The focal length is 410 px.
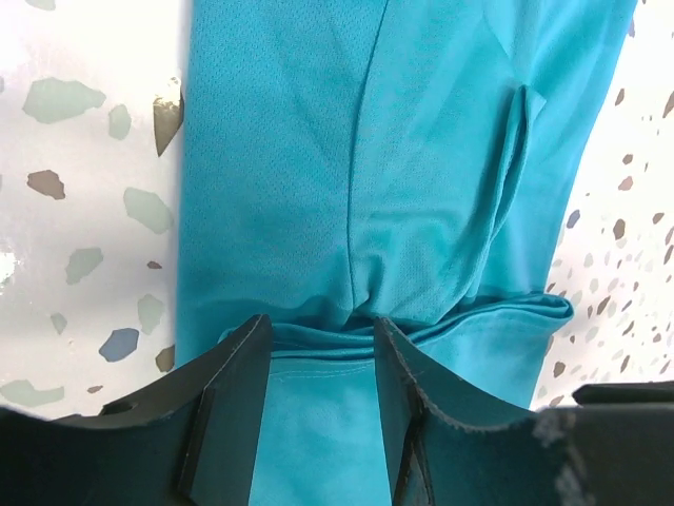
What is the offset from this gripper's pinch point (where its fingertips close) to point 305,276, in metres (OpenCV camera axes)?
(-0.009, -0.015, 0.034)

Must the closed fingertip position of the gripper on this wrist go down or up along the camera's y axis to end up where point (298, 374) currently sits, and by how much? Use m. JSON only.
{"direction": "down", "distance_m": 0.031}

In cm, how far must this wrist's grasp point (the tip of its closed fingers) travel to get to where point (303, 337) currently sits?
4.0

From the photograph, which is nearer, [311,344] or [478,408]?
[478,408]

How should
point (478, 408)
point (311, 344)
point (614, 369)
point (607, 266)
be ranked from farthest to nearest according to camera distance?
point (614, 369) → point (607, 266) → point (311, 344) → point (478, 408)

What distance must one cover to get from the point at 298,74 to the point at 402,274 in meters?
0.106

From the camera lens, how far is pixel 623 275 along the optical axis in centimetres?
36.2

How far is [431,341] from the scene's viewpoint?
224 mm

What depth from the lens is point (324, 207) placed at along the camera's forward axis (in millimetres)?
176

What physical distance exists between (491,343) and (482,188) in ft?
0.333

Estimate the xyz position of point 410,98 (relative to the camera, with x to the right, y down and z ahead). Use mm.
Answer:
(30, -71, 184)

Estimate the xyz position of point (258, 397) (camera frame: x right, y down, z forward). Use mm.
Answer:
(-26, 42, 123)

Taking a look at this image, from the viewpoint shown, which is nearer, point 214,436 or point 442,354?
point 214,436

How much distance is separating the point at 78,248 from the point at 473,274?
0.186 metres

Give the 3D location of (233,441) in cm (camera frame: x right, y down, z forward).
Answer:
(-2.5, 4.2, 9.3)

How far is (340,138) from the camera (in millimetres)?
172

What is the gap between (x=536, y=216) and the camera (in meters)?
0.260

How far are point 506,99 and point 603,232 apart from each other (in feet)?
0.559

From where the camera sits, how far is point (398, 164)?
19.1 centimetres

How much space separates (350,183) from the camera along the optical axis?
17.8 cm

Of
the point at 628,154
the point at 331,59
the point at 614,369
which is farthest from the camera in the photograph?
the point at 614,369

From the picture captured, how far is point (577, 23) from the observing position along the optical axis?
226 millimetres

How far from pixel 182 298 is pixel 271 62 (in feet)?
0.322

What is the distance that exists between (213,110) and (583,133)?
0.225 m

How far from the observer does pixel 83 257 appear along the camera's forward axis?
0.479ft

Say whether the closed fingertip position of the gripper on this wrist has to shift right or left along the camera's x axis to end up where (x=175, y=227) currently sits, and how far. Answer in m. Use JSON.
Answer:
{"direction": "left", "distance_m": 0.057}

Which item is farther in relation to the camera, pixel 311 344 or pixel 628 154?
pixel 628 154
